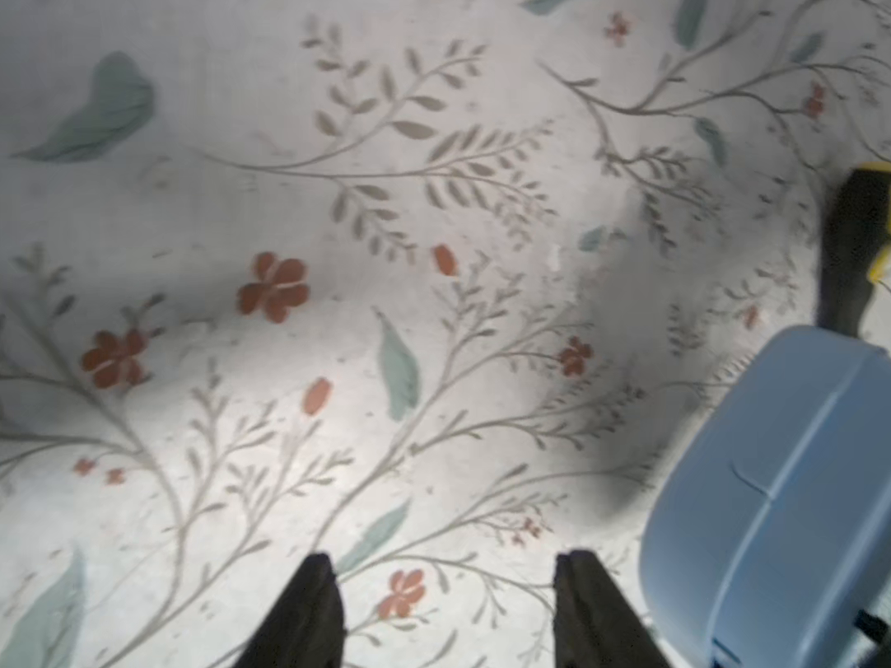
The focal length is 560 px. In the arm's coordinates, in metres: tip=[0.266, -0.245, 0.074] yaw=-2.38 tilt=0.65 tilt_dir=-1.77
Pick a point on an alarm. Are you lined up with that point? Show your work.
Alarm: at (790, 507)
Where the gripper would land if lowered straight down: (323, 451)
Error right in the picture ≈ 0.082 m
Error up in the picture ≈ -0.004 m
Picture right, in the arm's axes = (cos(yaw), sin(yaw)) = (cos(-2.38), sin(-2.38)) = (-0.724, -0.690)
Picture up, in the arm's axes = (-sin(yaw), cos(yaw)) = (0.690, -0.724)
Move = error right · picture right + error up · picture up = 0.082 · (-0.724, -0.690) + (-0.004) · (0.690, -0.724) = (-0.062, -0.054) m
Target = tip + move = (0.266, -0.245) + (-0.062, -0.054) = (0.204, -0.299) m
Length of the move = √((-0.062)² + (-0.054)²) = 0.082 m
Lined up (within 0.02 m)? 0.082 ≥ 0.02, so no
